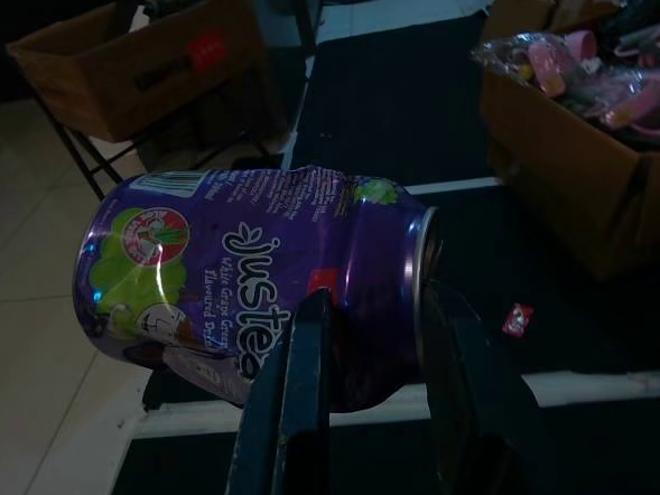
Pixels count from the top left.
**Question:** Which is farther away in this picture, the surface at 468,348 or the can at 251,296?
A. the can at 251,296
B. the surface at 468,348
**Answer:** A

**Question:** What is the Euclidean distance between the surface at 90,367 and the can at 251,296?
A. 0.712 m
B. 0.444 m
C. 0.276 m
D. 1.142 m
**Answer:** D

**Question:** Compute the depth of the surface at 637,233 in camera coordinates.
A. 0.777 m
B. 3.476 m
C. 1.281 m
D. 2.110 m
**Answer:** A

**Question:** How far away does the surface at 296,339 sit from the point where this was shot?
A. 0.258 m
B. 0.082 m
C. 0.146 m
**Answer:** B

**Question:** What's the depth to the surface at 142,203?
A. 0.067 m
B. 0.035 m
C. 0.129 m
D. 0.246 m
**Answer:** C

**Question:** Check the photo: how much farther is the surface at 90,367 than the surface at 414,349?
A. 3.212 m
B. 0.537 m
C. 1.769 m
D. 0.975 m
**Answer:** D

